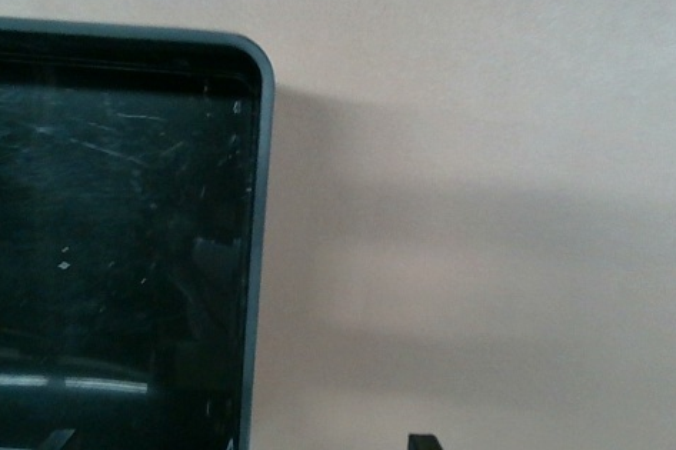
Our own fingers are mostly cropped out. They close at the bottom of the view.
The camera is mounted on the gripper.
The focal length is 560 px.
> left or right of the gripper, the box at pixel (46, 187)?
Relative to my fingers, the box at pixel (46, 187) is on my left.
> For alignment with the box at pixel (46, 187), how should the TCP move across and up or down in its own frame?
To line the gripper up with the box at pixel (46, 187) in its own frame, it should move 11 cm to the left and 8 cm up.
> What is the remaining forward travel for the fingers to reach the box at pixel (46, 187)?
The gripper's remaining advance to be level with the box at pixel (46, 187) is 12 cm.
